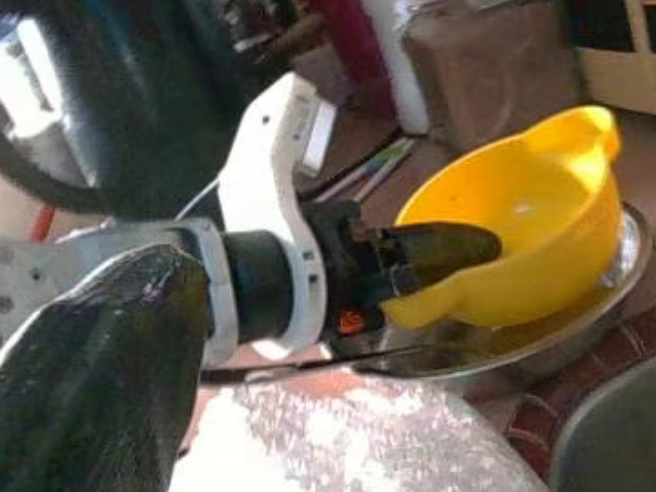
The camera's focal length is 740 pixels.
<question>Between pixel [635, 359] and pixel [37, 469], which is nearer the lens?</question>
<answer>pixel [37, 469]</answer>
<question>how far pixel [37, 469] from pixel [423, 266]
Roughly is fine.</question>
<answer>approximately 11 in</answer>
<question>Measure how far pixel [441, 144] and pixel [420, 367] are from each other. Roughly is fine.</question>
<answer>approximately 15 in</answer>
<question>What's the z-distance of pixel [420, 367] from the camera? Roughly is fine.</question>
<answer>approximately 12 in</answer>
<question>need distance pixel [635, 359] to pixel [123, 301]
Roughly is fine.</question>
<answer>approximately 11 in</answer>
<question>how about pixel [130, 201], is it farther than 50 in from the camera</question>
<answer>no</answer>
